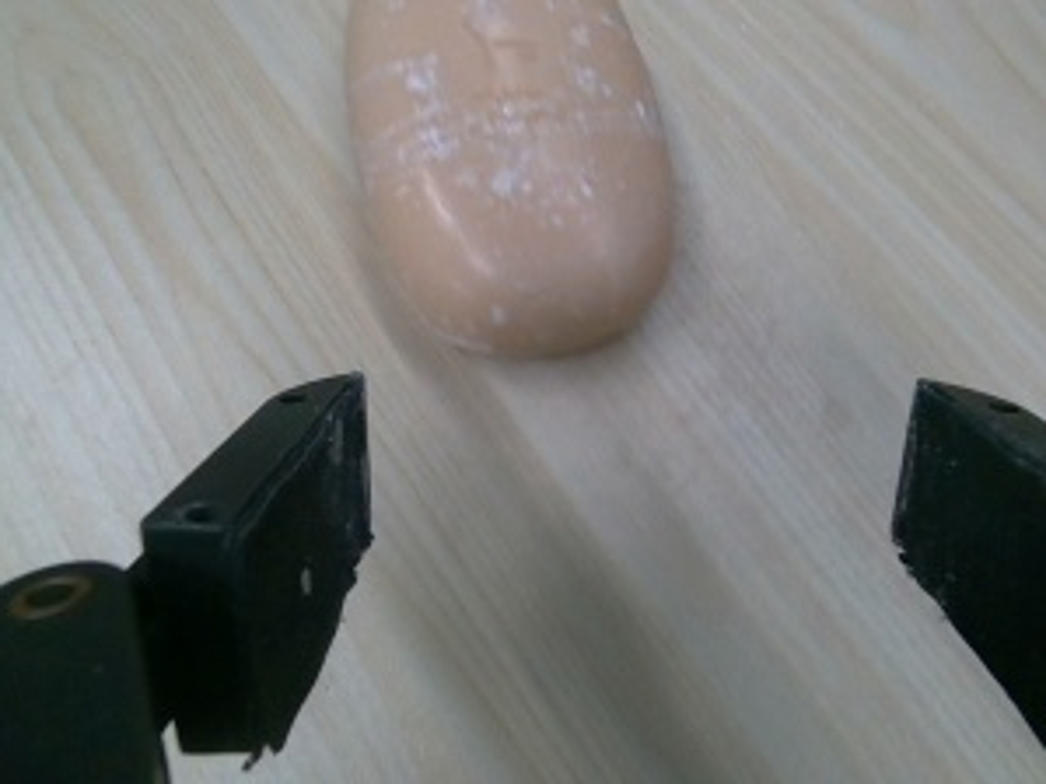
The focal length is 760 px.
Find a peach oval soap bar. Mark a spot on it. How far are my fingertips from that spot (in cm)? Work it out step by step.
Where the fingertips would meet: pixel (618, 407), depth ≈ 11.2 cm
Peach oval soap bar: pixel (509, 138), depth ≈ 13.1 cm
Forward = object depth - fingertip depth = 13.1 - 11.2 = 1.9 cm
Right of the fingertips ≈ -1.7 cm
Down from the fingertips ≈ -4.5 cm
Straight-line distance = sqrt(forward^2 + right^2 + down^2) = sqrt(1.9^2 + (-1.7)^2 + (-4.5)^2) = 5.2 cm
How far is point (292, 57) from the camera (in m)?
0.166
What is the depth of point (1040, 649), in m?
0.073
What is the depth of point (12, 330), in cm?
14.6
